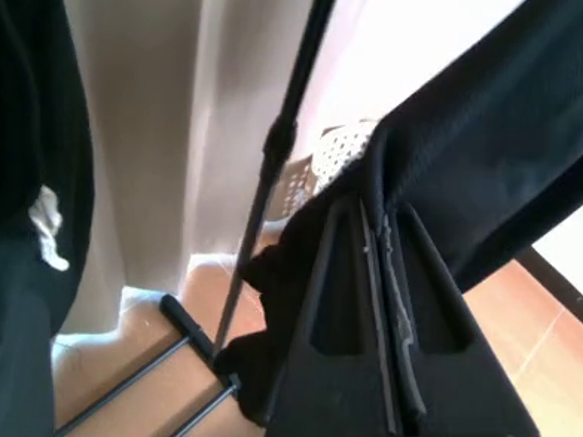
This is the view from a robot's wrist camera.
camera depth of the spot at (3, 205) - 10.1in.
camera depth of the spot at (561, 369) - 55.9in.
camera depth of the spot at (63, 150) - 16.3in.
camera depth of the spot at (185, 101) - 28.9in.
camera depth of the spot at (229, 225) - 49.8in.
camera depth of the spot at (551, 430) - 51.1in.
